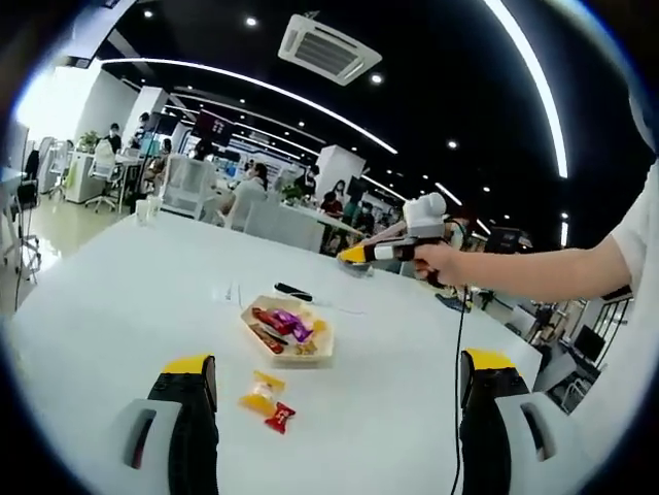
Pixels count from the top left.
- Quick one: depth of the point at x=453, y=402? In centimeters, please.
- Looks like 38.1 cm.
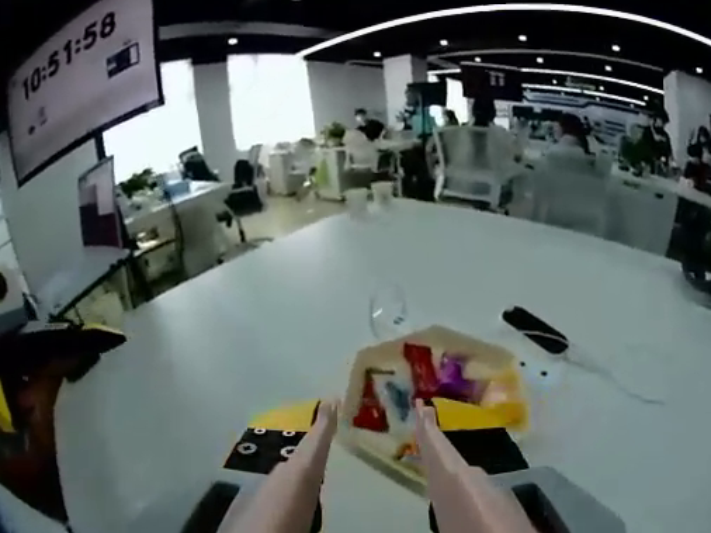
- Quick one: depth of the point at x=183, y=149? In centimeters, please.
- Looks like 374.0 cm.
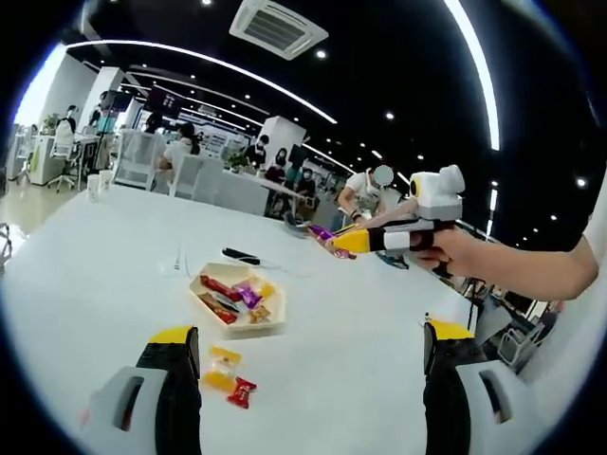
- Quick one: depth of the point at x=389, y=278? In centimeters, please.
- Looks like 101.0 cm.
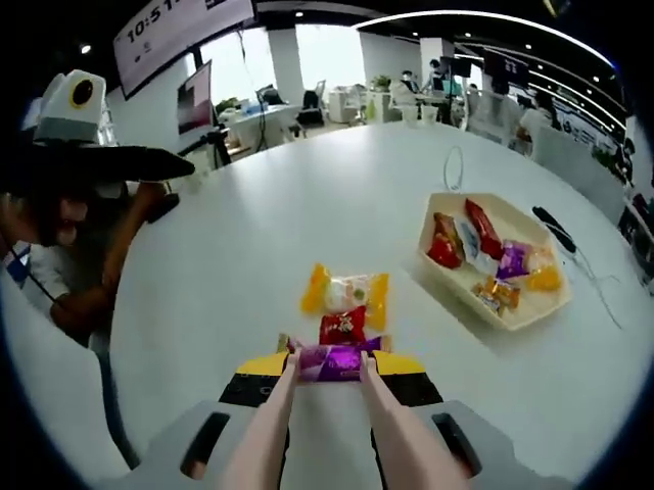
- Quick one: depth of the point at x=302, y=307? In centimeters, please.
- Looks like 18.5 cm.
